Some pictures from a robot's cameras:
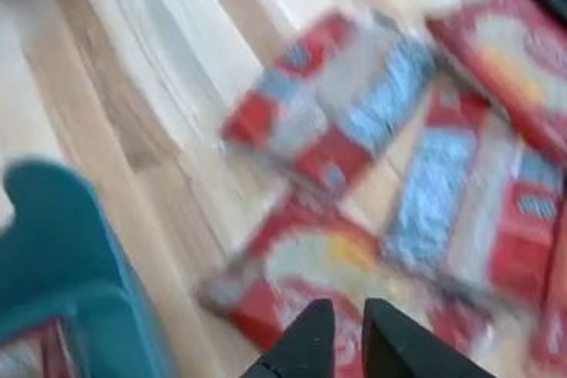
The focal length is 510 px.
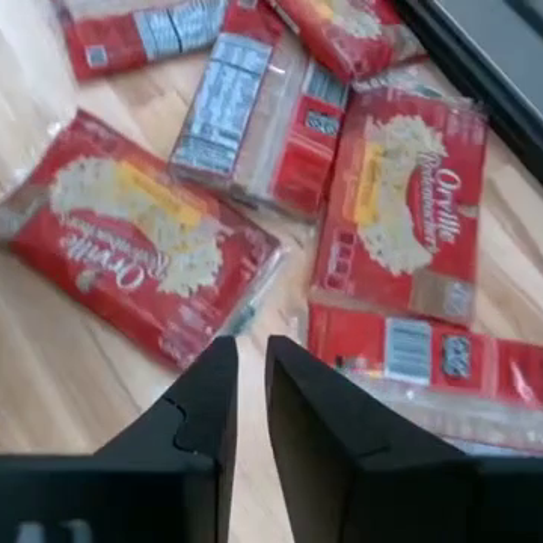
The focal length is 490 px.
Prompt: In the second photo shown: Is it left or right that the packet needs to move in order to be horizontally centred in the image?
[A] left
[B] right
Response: B

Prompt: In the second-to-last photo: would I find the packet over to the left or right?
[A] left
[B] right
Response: B

